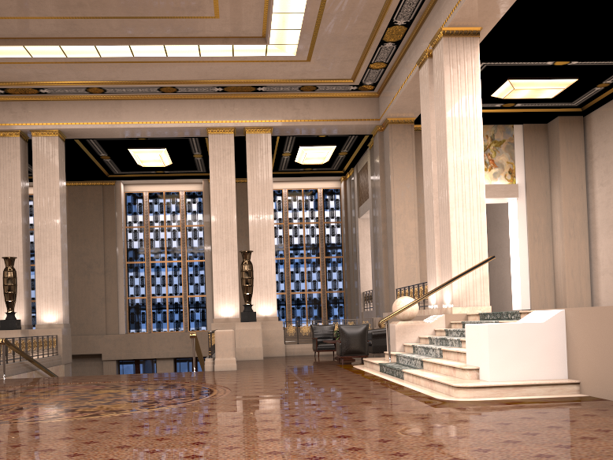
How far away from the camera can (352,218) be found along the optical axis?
1004 inches

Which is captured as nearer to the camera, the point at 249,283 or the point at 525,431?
the point at 525,431

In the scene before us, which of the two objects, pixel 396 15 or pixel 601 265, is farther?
pixel 601 265

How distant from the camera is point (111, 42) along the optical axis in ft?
52.9

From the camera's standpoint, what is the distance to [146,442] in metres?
5.31

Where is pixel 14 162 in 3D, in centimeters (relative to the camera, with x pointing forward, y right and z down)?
(1890, -789, -181)

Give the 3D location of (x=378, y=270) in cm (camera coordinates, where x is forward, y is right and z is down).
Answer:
(2011, 208, 118)

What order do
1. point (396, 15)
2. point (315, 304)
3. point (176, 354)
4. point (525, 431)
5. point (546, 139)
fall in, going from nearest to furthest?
point (525, 431) → point (396, 15) → point (546, 139) → point (176, 354) → point (315, 304)

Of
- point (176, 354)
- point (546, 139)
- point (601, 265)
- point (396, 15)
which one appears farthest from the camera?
point (176, 354)

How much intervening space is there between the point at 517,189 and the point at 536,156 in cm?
116

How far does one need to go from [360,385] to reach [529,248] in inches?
469

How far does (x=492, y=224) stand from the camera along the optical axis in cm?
2692

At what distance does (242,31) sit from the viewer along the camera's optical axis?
16000 mm

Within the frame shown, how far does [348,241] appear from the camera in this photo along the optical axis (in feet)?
86.2

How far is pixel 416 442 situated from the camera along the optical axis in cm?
497

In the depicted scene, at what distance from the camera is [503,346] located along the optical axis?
7.96 metres

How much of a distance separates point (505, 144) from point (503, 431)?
631 inches

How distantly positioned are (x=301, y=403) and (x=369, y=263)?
16.9 m

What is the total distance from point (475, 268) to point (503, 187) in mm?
8250

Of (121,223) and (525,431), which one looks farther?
(121,223)

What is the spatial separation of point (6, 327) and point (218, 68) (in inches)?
328

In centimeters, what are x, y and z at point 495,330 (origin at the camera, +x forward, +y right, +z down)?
(798, 218, 116)

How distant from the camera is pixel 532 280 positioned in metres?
19.8
